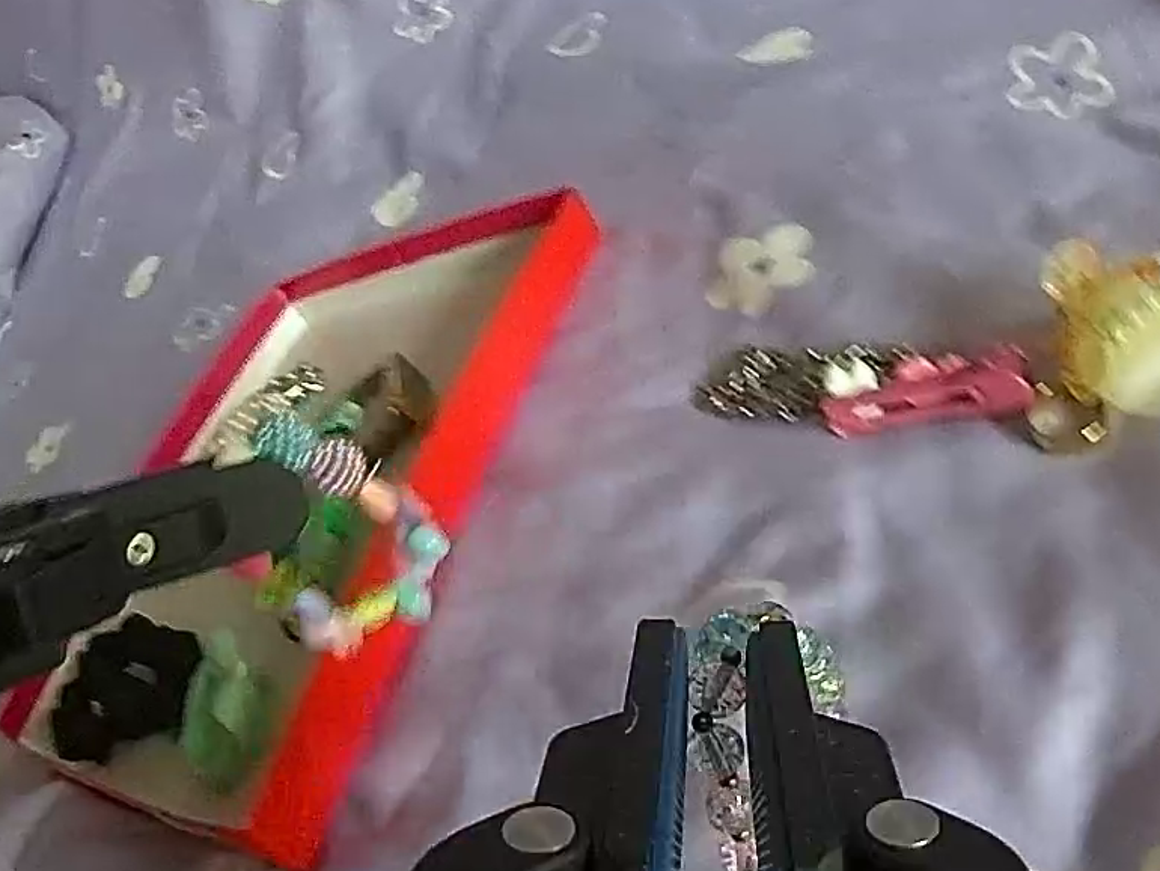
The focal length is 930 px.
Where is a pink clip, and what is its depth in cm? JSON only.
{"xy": [924, 389], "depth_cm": 25.6}
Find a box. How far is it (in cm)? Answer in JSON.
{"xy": [430, 302], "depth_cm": 42.0}
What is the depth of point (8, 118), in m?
0.692
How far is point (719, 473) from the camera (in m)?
0.274
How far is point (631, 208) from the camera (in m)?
0.394
